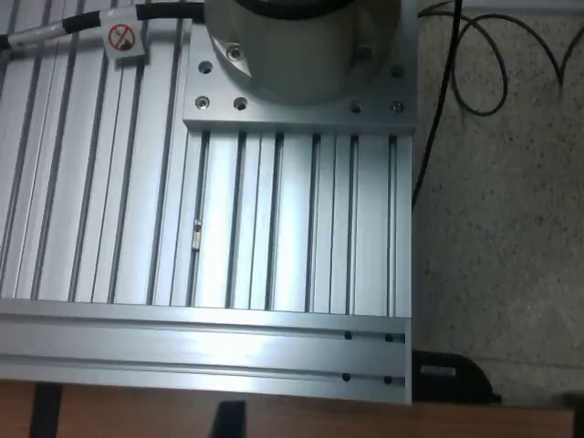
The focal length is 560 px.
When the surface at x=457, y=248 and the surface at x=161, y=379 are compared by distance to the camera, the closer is the surface at x=161, y=379.
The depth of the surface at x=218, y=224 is 17.1 inches.
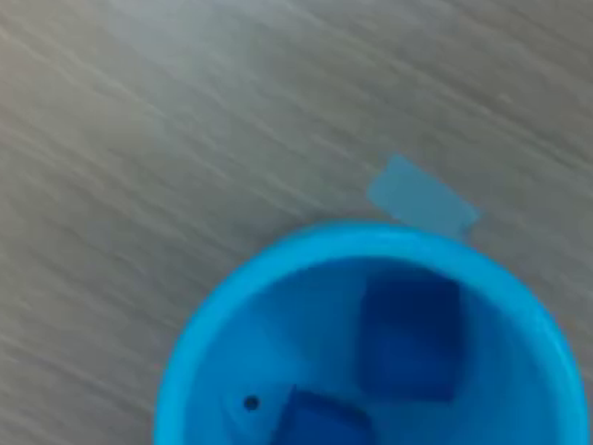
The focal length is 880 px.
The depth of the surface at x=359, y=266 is 10.6 inches.
